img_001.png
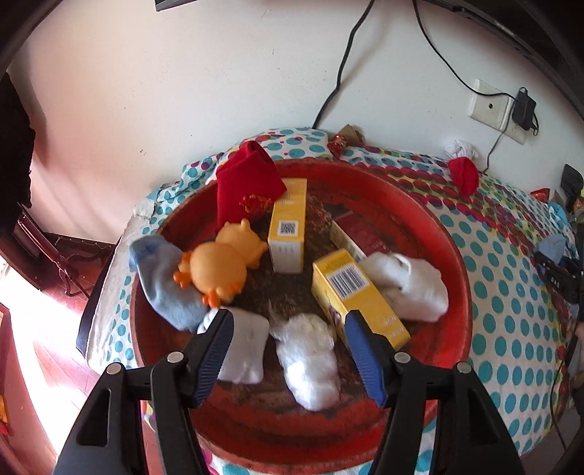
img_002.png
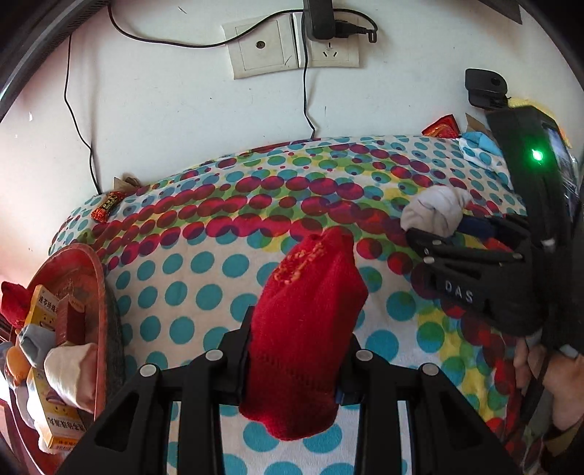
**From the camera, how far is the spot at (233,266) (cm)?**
19.1 cm

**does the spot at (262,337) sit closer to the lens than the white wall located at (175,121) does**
yes

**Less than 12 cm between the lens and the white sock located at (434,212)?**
no

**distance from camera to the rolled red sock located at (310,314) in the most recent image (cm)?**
7.9 cm

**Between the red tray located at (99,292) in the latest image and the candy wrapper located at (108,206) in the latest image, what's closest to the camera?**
the red tray

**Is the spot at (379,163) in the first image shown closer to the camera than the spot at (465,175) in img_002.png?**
no

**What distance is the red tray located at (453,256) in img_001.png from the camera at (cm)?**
18.2 cm

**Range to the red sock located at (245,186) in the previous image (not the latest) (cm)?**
18.1 cm

